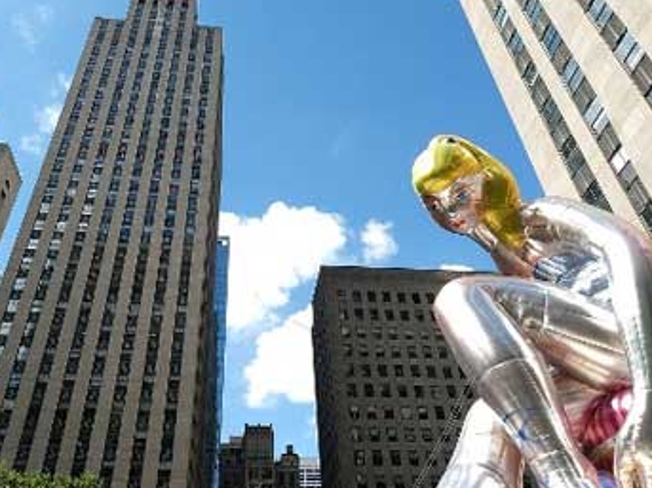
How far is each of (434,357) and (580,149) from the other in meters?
45.6

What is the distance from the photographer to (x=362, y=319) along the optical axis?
73.6 meters

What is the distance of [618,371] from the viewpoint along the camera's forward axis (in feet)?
13.3

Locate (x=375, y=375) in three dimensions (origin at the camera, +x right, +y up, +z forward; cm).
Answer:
(528, -1443, 6896)

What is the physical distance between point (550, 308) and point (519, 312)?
0.20m

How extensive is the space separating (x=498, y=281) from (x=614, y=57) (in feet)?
82.8

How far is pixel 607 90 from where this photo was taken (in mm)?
26038

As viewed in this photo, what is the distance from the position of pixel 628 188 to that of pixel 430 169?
22998 mm

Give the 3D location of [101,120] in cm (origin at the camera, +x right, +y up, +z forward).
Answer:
(-2601, 1421, 7201)

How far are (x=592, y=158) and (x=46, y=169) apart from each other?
55480 mm

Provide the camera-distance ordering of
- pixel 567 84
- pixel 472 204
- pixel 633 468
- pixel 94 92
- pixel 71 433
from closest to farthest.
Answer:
pixel 633 468
pixel 472 204
pixel 567 84
pixel 71 433
pixel 94 92

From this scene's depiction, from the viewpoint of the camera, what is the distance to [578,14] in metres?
28.3

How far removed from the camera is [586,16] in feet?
91.6

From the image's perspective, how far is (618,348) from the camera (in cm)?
401

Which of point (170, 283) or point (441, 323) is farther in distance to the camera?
point (170, 283)

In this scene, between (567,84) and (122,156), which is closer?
(567,84)

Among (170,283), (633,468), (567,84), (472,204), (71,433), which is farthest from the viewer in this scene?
(170,283)

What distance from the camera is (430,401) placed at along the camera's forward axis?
67.2 meters

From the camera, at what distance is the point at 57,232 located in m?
60.7

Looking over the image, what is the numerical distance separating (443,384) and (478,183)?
66154 millimetres

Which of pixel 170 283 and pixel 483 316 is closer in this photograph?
pixel 483 316

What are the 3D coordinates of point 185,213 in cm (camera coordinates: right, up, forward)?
(-1485, 313, 6546)

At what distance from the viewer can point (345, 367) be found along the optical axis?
69.0 metres
